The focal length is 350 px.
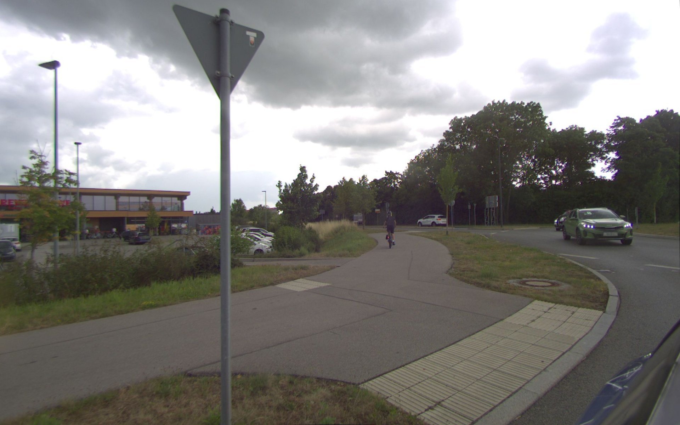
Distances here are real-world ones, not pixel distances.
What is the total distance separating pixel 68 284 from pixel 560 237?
20.1m

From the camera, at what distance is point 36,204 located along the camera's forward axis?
9.61 m

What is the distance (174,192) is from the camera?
67226 millimetres

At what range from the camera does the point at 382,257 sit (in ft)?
38.5

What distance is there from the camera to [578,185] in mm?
43748

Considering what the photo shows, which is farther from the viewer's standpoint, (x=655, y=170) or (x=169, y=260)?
(x=655, y=170)

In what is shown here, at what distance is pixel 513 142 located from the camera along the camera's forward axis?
140 feet

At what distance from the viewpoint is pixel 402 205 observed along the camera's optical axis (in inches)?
2528

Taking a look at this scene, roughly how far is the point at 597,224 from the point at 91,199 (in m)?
70.7

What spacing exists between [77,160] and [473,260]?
28689 mm

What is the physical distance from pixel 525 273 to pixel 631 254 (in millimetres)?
6144

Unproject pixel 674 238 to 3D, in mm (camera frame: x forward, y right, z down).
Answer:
(14970, 14452, 1228)

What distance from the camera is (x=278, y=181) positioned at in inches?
984

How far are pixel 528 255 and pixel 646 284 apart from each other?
3948 mm

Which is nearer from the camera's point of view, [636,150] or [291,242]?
[291,242]

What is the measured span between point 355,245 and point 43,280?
985cm

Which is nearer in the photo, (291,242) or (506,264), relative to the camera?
(506,264)

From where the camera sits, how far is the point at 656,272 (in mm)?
8297

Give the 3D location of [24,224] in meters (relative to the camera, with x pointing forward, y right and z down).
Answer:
(9.59, -8.49, 0.41)

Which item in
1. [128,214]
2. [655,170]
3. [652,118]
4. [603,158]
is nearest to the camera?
[655,170]

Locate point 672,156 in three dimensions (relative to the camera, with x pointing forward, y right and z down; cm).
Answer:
(3856, 3701, -552)

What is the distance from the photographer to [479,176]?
46.6 metres

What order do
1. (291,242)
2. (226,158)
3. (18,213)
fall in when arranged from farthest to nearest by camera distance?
(291,242) → (18,213) → (226,158)
